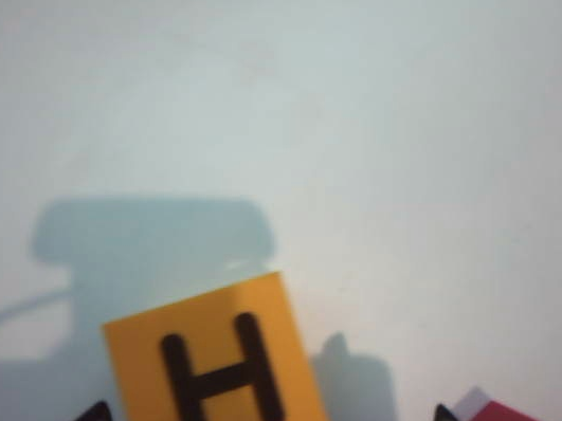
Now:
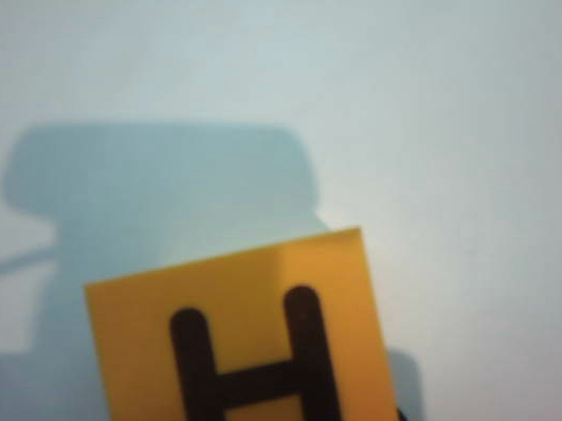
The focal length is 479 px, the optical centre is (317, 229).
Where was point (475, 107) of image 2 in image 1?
[342, 184]
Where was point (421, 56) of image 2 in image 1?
[302, 149]
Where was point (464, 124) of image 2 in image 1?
[334, 196]
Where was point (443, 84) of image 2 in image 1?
[319, 168]
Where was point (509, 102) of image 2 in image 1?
[366, 179]
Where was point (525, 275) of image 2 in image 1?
[384, 304]
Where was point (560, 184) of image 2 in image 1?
[406, 237]
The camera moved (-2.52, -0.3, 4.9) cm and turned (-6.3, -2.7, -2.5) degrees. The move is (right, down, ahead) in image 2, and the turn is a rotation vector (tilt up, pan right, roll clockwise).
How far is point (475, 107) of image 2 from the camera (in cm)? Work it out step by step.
Same point in image 1: (342, 184)
Lens distortion: small
With the camera's turn undone = (342, 184) rotated by (6.3, 2.7, 2.5) degrees = (368, 131)
Shift in x = 368 - 475 = -107 px
Pixels from centre = 368 - 317 = 51 px
Depth = (focal length × move right - pixels from centre × move ahead) / shift = (479 × (-2.52) - 51 × 4.9) / (-107) = (-1207.08 - 249.9) / (-107) = -1456.98 / (-107) = 13.6 cm
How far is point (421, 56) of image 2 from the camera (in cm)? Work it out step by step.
Same point in image 1: (302, 149)
Lens distortion: small
With the camera's turn undone = (302, 149) rotated by (6.3, 2.7, 2.5) degrees = (329, 94)
Shift in x = 329 - 421 = -92 px
Pixels from centre = 329 - 317 = 12 px
Depth = (focal length × move right - pixels from centre × move ahead) / shift = (479 × (-2.52) - 12 × 4.9) / (-92) = (-1207.08 - 58.8) / (-92) = -1265.88 / (-92) = 13.8 cm
